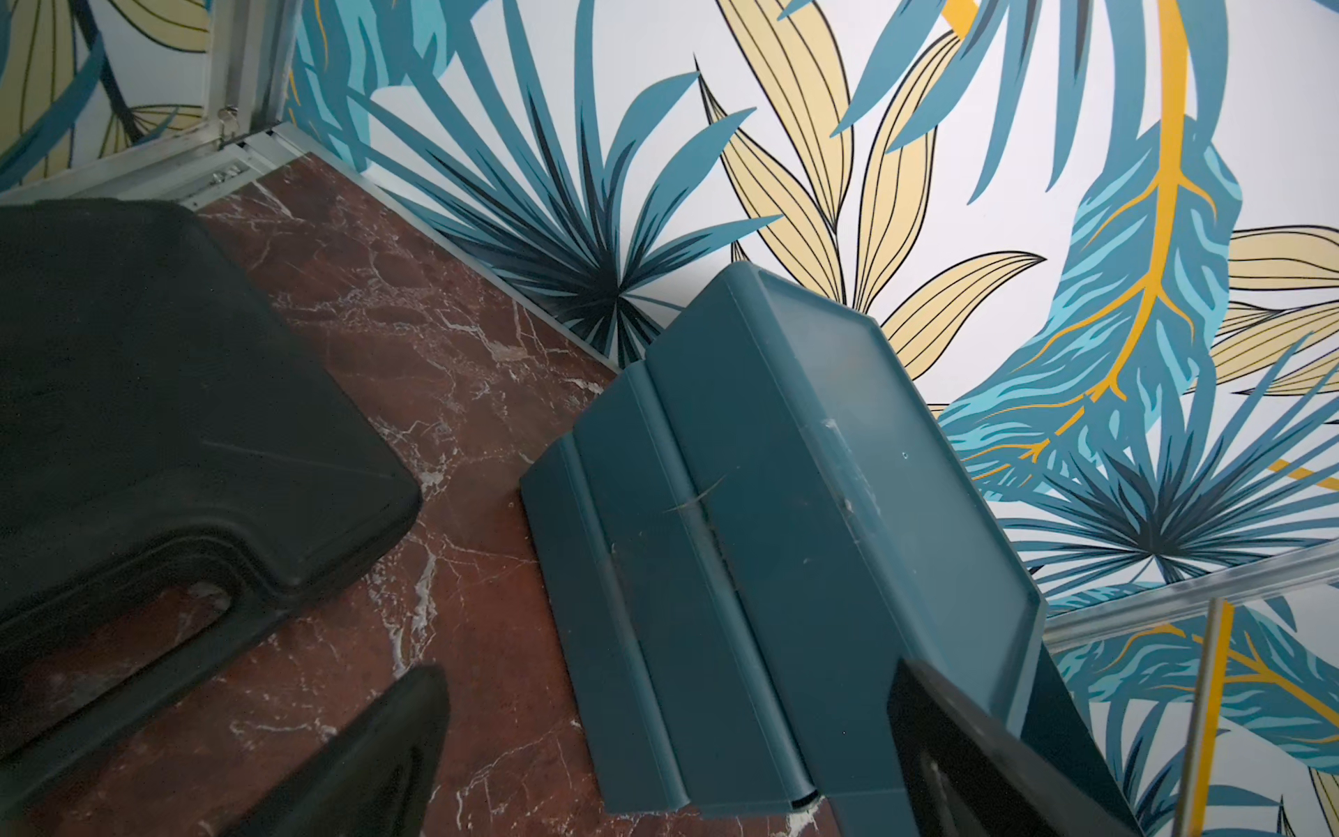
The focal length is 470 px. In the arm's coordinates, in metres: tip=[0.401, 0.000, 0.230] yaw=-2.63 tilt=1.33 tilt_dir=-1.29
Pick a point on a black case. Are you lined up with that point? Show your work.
Black case: at (144, 399)
Where the gripper would land if lowered straight down: (348, 803)
Error right in the picture: about -0.136 m
Error up in the picture: about 0.101 m
Picture right, in the arm's axes = (cos(yaw), sin(yaw)) = (cos(-2.63), sin(-2.63)) = (-0.872, -0.490)
Picture up, in the arm's axes = (-sin(yaw), cos(yaw)) = (0.490, -0.872)
Move = error right * picture right + error up * picture up = -0.136 * (-0.872, -0.490) + 0.101 * (0.490, -0.872) = (0.168, -0.021) m
Goal = tip + move = (0.401, 0.000) + (0.168, -0.021) = (0.569, -0.021) m
Distance to move = sqrt(0.168^2 + (-0.021)^2) = 0.169 m
Lined up (within 0.02 m)? 0.169 >= 0.02, so no
